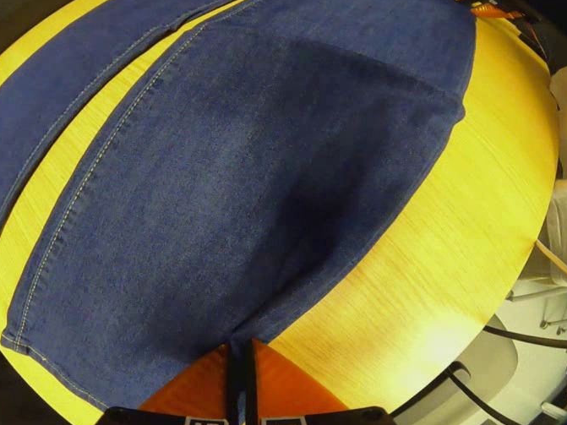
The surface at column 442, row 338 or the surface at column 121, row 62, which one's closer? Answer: the surface at column 442, row 338
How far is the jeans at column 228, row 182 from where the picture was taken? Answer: 14.3 cm
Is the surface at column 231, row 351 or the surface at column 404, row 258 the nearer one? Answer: the surface at column 231, row 351
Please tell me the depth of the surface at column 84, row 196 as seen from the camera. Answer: 14.2 cm
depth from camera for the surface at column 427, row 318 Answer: 13.3 cm
